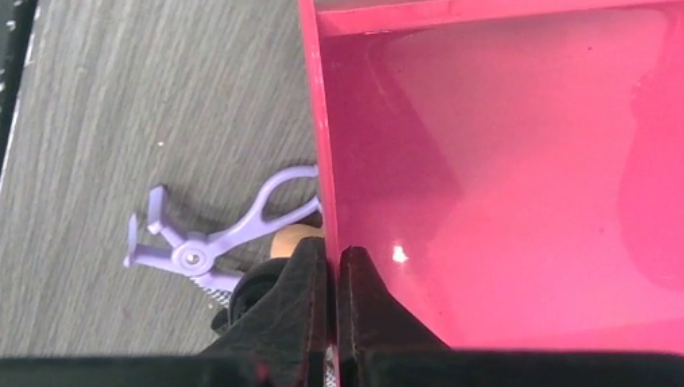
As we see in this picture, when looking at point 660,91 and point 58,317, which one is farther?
point 58,317

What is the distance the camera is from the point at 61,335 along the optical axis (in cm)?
30.3

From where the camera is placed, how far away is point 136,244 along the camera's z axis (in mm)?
247

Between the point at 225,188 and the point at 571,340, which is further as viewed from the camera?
the point at 225,188

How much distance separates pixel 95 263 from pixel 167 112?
9.1cm

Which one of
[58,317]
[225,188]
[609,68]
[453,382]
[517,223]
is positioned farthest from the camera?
[58,317]

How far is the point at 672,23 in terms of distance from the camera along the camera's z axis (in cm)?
16.2

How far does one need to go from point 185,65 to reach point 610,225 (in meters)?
0.169

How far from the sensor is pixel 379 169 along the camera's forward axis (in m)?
0.178

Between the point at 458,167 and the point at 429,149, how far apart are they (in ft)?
0.039

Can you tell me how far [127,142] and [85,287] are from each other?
0.087 metres

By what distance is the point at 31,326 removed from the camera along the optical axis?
11.82 inches

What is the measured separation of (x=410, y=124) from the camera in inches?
6.74

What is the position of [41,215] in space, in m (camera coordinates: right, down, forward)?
(-0.136, 0.010, 0.264)

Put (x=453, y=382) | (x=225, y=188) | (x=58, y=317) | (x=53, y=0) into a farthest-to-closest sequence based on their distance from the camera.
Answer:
(x=58, y=317) → (x=225, y=188) → (x=53, y=0) → (x=453, y=382)

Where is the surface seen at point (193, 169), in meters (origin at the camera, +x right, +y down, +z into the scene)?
(-0.064, -0.011, 0.254)

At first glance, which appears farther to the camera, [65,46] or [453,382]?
[65,46]

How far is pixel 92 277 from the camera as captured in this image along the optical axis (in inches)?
11.17

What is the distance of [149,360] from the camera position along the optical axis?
3.4 cm

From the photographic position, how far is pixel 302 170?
0.828ft

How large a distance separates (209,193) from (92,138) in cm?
5.4

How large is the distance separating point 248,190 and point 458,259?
0.344 feet

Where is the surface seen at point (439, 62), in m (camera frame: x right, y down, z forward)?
(0.027, -0.036, 0.161)
